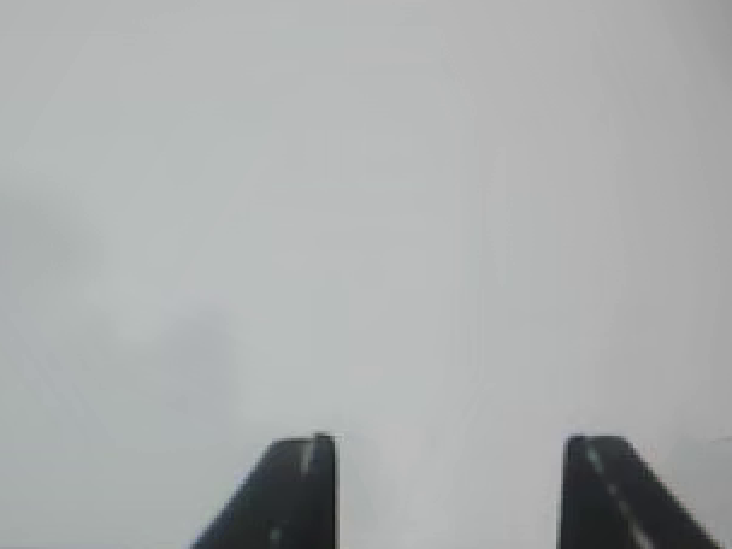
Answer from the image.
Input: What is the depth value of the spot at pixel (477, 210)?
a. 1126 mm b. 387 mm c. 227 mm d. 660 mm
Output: b
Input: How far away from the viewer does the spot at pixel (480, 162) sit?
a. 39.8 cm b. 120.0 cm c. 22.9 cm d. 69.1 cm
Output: a
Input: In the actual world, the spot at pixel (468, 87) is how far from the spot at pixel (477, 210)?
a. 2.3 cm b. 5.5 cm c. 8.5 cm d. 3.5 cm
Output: b
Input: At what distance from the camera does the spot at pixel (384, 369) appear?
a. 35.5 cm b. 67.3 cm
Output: a
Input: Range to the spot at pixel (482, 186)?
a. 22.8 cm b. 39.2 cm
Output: b
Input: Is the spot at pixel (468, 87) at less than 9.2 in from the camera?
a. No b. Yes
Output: a
